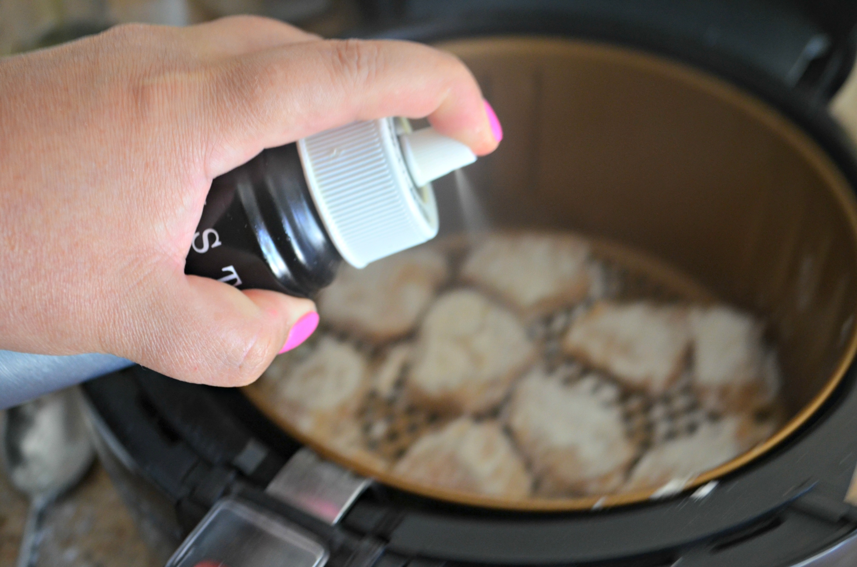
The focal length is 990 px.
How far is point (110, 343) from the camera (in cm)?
25.4
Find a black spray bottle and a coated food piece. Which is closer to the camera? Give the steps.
Black spray bottle: pixel (324, 206), depth ≈ 26.5 cm
Coated food piece: pixel (697, 451), depth ≈ 37.0 cm
Depths: 26.5 < 37.0
Answer: black spray bottle
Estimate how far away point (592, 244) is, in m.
0.466
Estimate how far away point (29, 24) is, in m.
0.454
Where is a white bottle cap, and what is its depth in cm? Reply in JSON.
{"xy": [378, 185], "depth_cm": 26.6}
